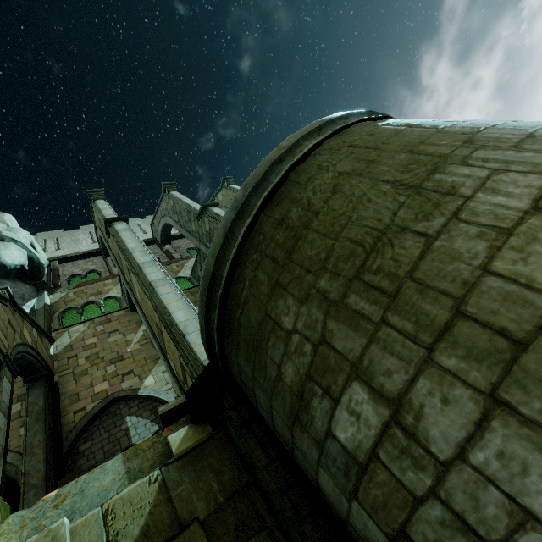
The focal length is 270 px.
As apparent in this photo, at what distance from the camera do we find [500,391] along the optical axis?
1550 mm

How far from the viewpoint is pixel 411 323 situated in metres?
1.94

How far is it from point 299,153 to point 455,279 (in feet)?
7.98

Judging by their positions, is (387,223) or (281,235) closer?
(387,223)

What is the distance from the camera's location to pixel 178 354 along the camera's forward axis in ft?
19.8

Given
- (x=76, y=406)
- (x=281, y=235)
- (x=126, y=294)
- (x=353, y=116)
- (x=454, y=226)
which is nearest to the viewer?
(x=454, y=226)

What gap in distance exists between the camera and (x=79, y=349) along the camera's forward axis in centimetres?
1245

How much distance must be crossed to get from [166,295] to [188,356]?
6.89ft

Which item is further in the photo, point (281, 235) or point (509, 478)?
point (281, 235)

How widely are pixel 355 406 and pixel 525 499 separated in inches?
39.3

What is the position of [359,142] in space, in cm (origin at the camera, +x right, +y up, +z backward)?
(104, 151, -318)

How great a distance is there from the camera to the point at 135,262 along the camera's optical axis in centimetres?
834

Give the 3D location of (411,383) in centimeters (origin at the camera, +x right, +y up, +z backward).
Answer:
(96, -77, -185)

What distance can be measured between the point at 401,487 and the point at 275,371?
1437 millimetres

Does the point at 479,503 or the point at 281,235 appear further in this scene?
the point at 281,235

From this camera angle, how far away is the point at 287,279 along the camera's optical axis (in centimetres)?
282

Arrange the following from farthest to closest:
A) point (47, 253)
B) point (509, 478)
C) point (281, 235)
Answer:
1. point (47, 253)
2. point (281, 235)
3. point (509, 478)

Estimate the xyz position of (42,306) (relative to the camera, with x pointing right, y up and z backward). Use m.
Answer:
(-11.75, -1.85, -13.95)

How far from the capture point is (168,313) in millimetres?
6227

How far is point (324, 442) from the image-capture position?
246cm

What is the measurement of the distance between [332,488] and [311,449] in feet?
1.22

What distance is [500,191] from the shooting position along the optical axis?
6.53 feet

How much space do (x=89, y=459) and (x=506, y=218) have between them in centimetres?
1176
